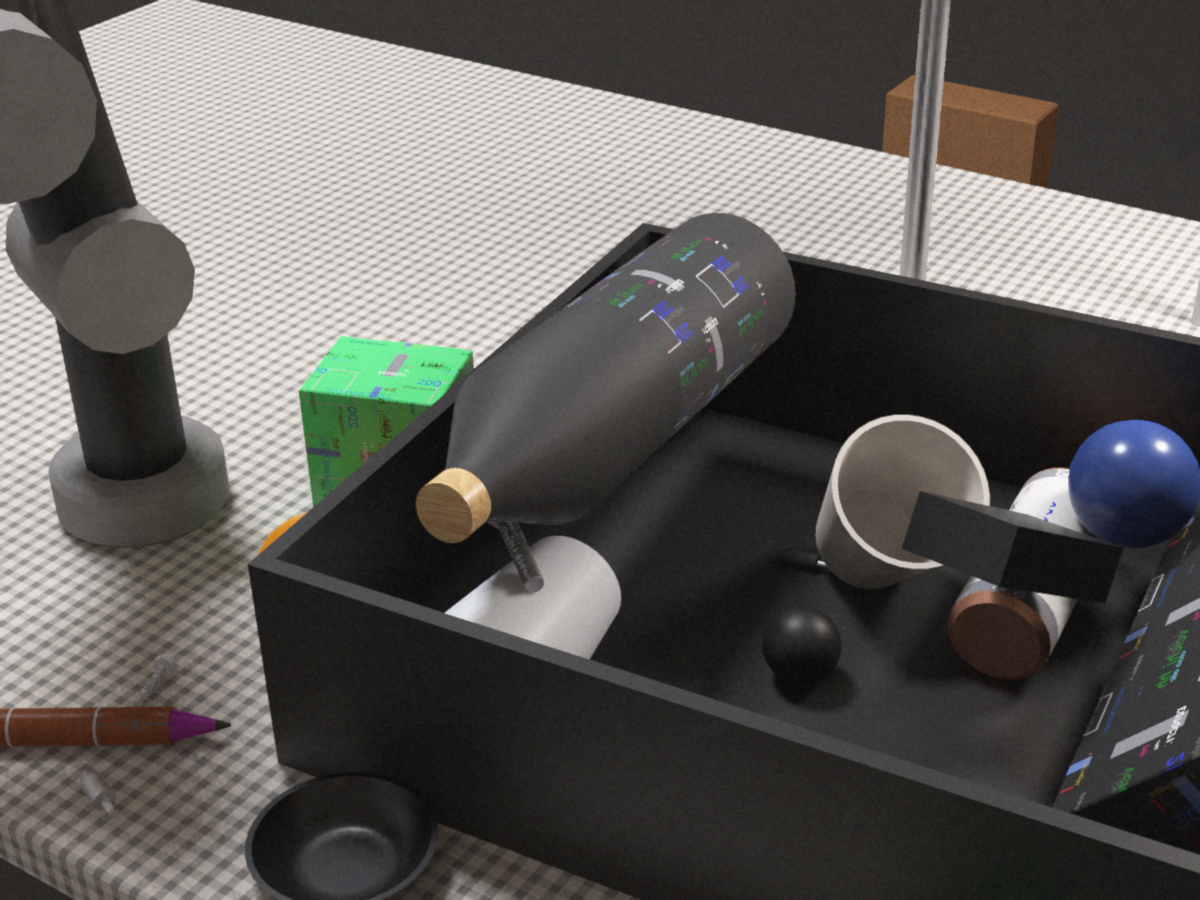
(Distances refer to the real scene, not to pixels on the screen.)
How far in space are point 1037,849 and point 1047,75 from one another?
3.497m

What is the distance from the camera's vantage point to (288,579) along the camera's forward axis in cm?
79.7

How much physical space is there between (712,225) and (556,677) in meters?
0.354

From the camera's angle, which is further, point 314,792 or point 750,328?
point 750,328

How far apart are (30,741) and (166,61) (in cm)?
99.0

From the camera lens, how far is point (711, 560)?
1.000 metres

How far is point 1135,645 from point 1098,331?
20.5cm

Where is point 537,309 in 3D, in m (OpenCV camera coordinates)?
(-0.044, -0.100, 1.264)

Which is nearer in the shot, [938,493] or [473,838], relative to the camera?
[473,838]

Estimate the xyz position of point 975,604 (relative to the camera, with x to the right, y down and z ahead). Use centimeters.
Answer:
(18.7, 7.7, 88.7)

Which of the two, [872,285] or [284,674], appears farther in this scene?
[872,285]

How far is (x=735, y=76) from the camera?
395.3 centimetres

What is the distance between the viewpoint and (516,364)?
2.765ft

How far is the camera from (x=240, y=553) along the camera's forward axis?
1019 mm

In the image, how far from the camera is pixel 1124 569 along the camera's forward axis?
3.233ft

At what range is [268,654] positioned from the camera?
2.725ft

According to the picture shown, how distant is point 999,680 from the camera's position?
0.907 meters
